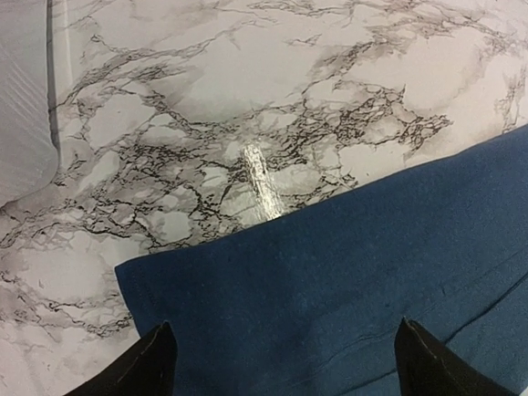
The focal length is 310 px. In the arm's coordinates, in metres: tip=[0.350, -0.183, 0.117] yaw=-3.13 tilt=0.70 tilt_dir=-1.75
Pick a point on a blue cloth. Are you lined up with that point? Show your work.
Blue cloth: at (290, 305)
Spot straight below the gripper: (261, 302)
Gap right in the image ≈ 0.019 m
Gap up in the image ≈ -0.002 m
Image right, in the arm's axes = (cos(yaw), sin(yaw)) = (cos(-3.13), sin(-3.13)) = (-1.000, -0.012)
Image up, in the arm's axes = (-sin(yaw), cos(yaw)) = (0.012, -1.000)
Move = gap right · image right + gap up · image up = 0.019 · (-1.000, -0.012) + (-0.002) · (0.012, -1.000) = (-0.019, 0.002) m
New position = tip + move = (0.350, -0.183) + (-0.019, 0.002) = (0.331, -0.181) m
Distance to move = √((-0.019)² + 0.002²) = 0.019 m
Lined up (within 0.02 m)? 0.019 < 0.02, so yes
